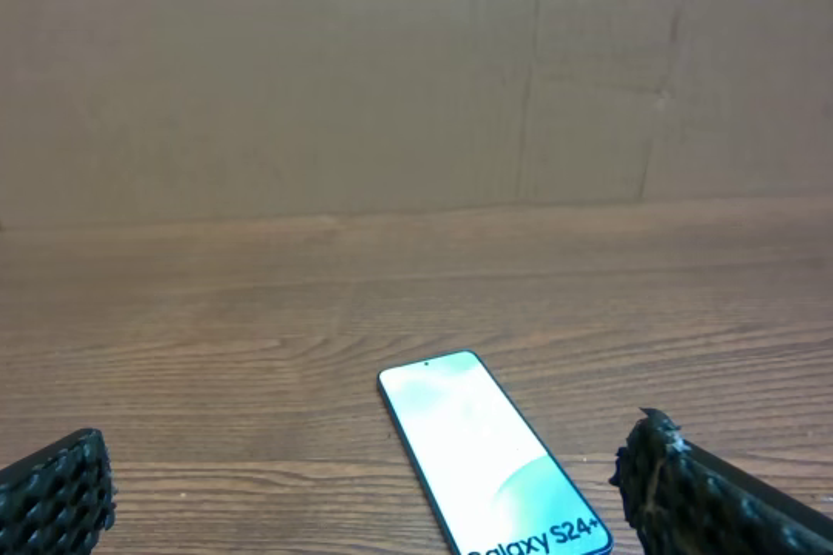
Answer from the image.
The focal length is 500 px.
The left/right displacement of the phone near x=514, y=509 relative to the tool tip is 0.083 metres to the right.
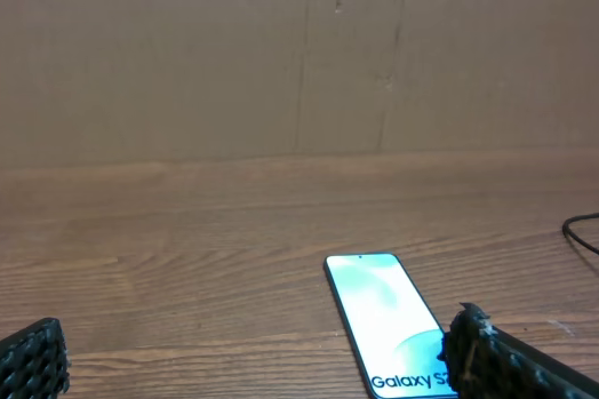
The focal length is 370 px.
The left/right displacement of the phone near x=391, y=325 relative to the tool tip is 0.119 metres to the right.
